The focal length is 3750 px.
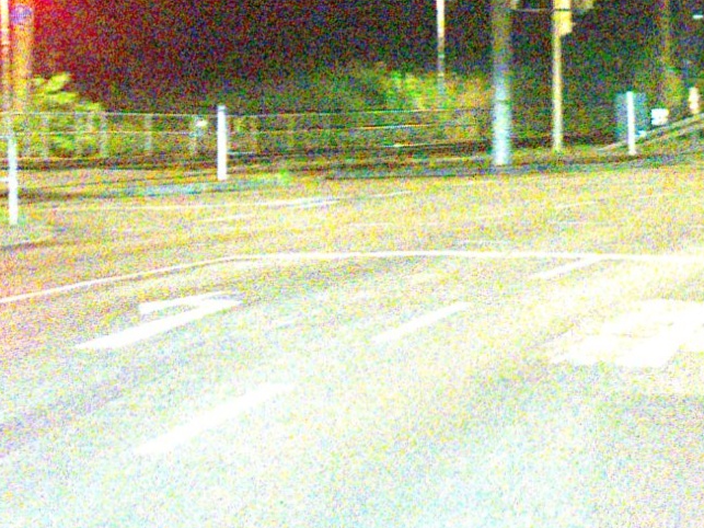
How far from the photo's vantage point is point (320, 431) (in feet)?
51.9

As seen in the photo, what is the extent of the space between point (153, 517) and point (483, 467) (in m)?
2.08

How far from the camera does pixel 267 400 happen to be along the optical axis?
17226 mm

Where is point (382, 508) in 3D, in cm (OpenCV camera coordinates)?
(11, 84, 1309)

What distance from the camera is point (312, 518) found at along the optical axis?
13024 millimetres

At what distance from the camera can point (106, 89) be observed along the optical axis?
79.1 m

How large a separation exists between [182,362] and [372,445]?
4.09 meters

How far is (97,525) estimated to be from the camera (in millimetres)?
12566

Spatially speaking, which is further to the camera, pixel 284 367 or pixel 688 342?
pixel 688 342

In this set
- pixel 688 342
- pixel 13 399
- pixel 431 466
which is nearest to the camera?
pixel 431 466

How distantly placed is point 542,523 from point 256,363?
6.61m

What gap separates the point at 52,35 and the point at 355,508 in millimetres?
67077

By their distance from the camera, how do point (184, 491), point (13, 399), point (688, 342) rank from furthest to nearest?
point (688, 342) > point (13, 399) > point (184, 491)

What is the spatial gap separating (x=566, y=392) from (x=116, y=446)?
10.9 feet

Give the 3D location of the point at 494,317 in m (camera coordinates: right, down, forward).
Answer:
(0.87, 0.32, 22.81)

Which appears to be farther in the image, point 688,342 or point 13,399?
point 688,342

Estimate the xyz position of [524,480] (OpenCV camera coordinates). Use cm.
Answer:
(65, 81, 1412)

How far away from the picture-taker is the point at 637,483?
14088 mm

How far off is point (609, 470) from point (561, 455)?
53 cm

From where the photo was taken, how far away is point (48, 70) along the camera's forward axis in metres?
79.8

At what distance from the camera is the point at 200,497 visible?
44.0 feet

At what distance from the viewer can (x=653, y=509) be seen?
1323cm

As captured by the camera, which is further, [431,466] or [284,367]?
[284,367]
